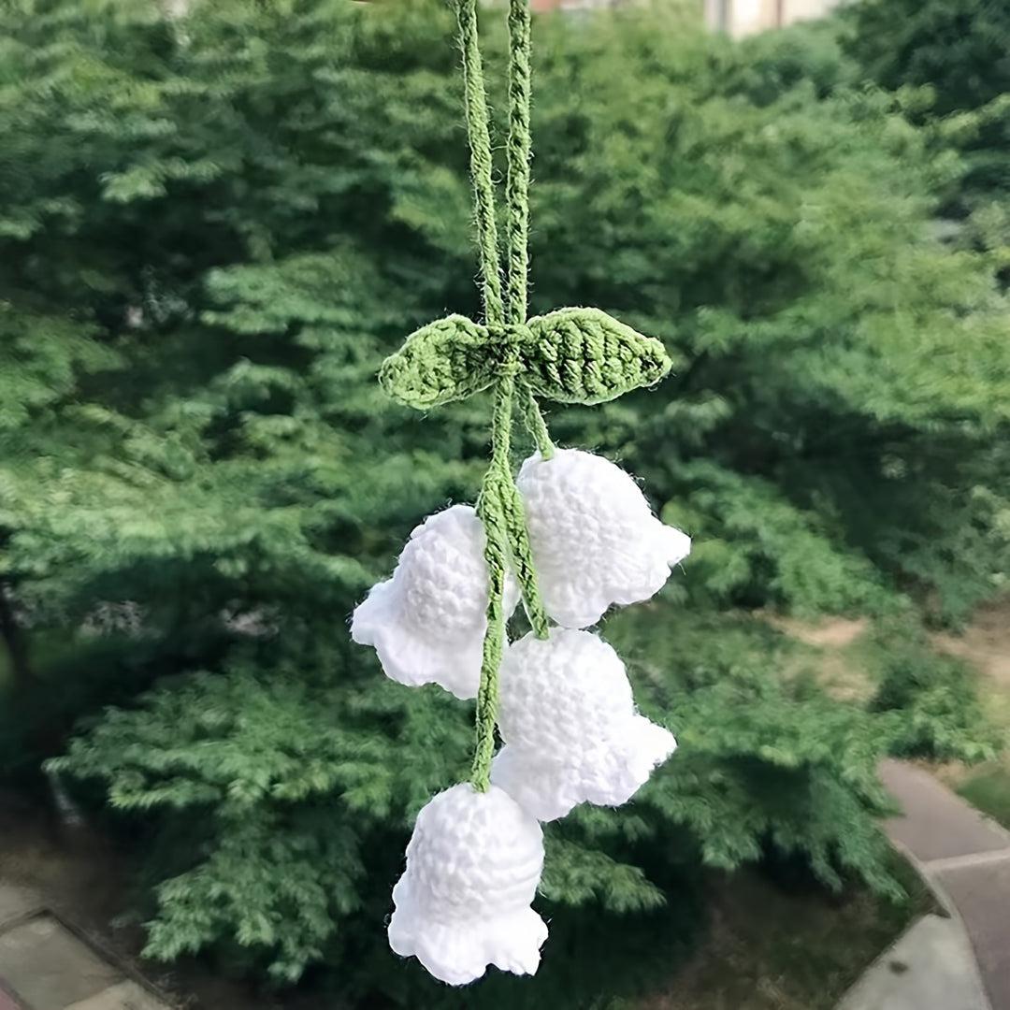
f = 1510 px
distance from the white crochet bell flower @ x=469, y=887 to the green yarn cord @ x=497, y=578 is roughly 0.077 m
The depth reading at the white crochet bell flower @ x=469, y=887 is 0.368 m.
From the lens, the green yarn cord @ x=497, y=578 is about 0.356 m away.
